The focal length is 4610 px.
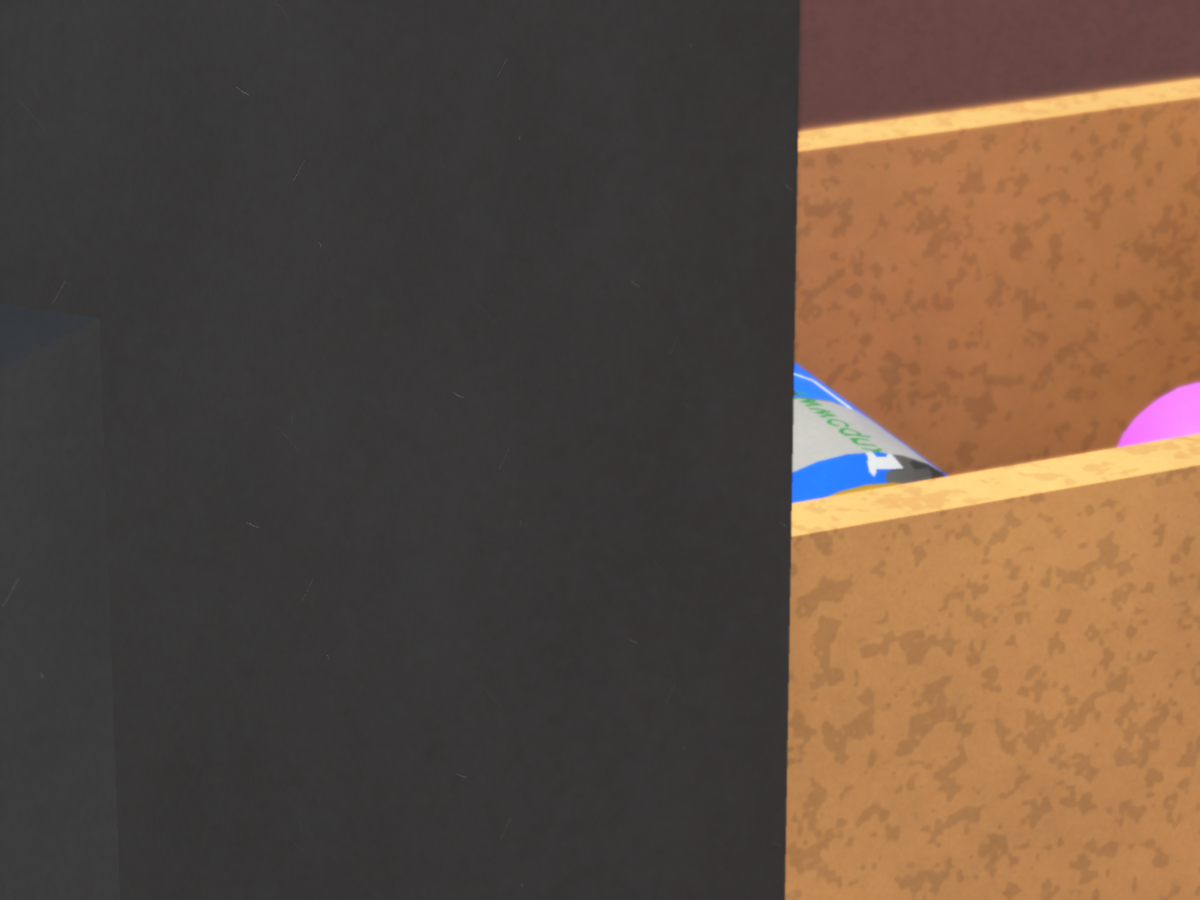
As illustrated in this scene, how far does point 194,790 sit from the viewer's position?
529mm

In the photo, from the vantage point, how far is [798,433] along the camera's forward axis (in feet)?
2.531

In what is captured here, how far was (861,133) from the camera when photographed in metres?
0.911

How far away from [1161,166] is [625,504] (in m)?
0.337

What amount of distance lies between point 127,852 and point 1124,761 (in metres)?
0.262

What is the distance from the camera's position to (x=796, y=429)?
77.3 centimetres

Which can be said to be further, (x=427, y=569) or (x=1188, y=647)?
(x=1188, y=647)

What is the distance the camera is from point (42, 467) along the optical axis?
17.19 inches

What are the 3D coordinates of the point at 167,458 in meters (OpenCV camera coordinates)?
(-0.048, 0.001, 0.512)

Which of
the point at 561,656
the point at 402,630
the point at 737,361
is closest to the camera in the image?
the point at 402,630

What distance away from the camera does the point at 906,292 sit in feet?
3.020

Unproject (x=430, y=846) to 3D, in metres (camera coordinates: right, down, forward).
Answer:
(-0.022, 0.051, 0.588)

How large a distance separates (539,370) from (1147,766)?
185 millimetres

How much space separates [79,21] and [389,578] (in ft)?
0.354

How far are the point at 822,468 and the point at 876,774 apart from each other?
0.211 ft

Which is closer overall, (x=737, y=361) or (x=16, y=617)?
(x=16, y=617)

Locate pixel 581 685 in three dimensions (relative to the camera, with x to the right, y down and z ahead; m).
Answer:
(-0.002, 0.032, 0.624)

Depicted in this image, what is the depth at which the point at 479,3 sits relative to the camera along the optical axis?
0.565 meters

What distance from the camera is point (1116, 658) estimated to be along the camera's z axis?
2.403ft

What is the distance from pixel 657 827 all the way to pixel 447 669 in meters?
0.079

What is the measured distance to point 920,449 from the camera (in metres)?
0.933

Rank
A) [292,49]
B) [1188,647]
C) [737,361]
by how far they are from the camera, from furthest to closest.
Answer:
[1188,647] → [737,361] → [292,49]
